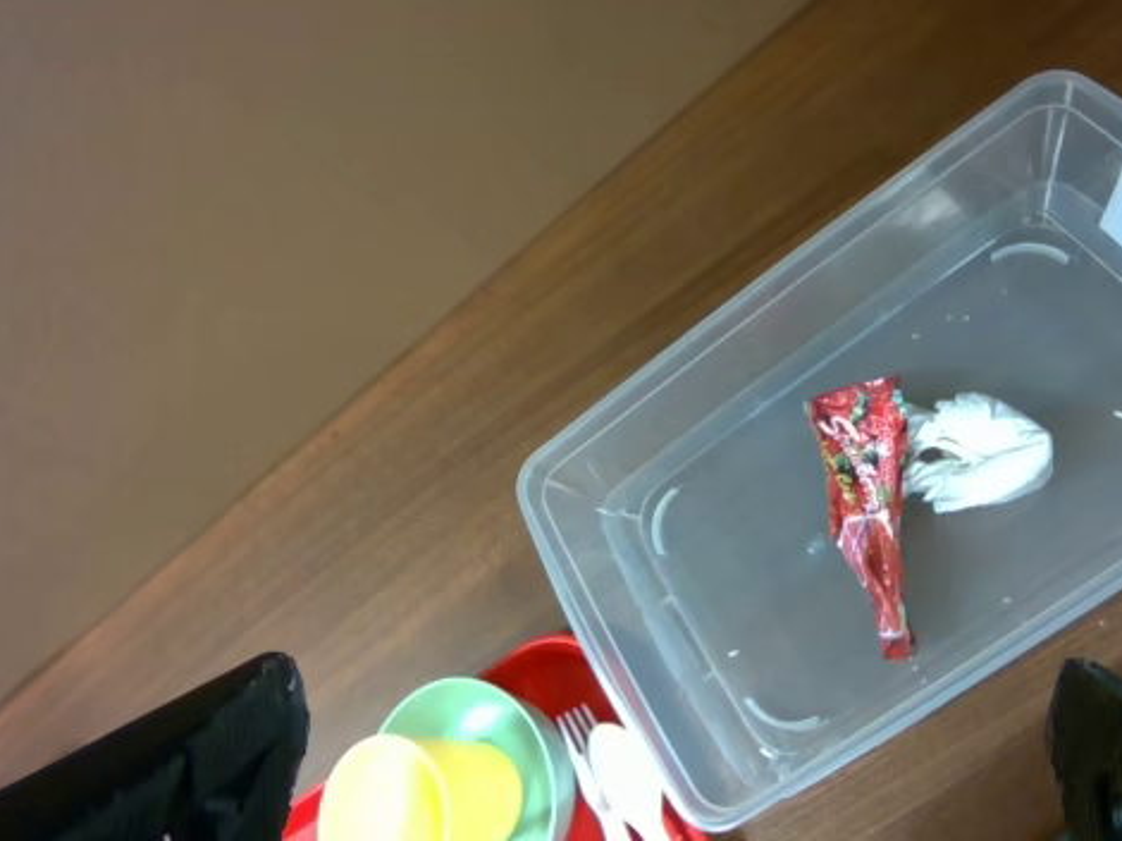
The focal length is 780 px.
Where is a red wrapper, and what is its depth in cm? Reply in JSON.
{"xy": [855, 412], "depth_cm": 38.7}
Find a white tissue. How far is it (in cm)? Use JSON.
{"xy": [994, 467], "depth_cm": 36.2}
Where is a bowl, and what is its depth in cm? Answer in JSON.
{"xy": [461, 710], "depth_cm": 41.4}
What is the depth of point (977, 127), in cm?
34.1
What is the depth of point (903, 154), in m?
0.461
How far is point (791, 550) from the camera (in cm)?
41.5
